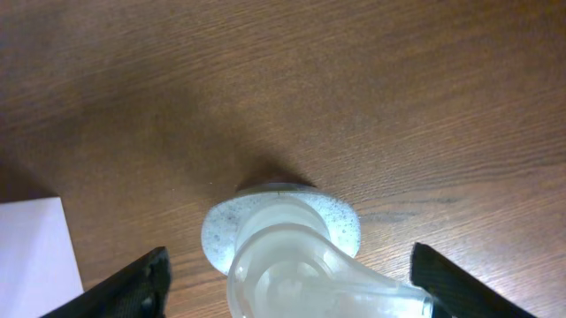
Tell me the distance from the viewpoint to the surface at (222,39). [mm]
About 248 mm
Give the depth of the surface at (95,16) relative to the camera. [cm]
About 24.6 cm
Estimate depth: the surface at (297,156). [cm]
About 24.6 cm
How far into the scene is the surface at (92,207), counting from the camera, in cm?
About 24.0 cm
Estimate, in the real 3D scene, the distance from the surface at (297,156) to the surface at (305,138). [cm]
About 1.7 cm
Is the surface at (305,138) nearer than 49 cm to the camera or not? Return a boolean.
True
